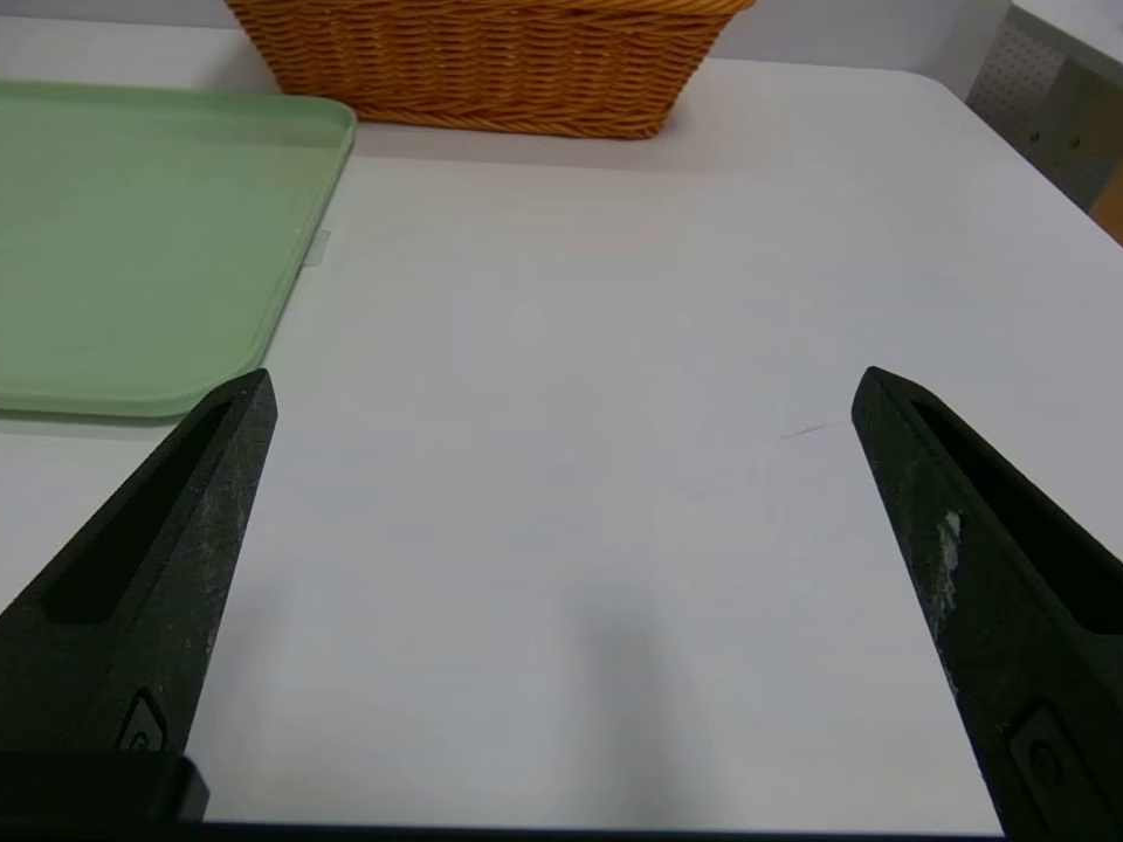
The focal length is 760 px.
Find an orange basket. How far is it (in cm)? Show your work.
Location: (570, 68)
Edge pixels: (270, 68), (695, 68)
Apparent size = 695 - 270 = 425 px
Physical size ≈ 23.7 cm
Depth = focal length * physical size / apparent size = 760 * 23.7 / 425 = 42.4 cm
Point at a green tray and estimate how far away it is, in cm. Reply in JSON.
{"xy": [25, 243], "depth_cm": 33.5}
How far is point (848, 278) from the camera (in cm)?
35.0
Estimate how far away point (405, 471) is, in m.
0.251
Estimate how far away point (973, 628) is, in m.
0.085
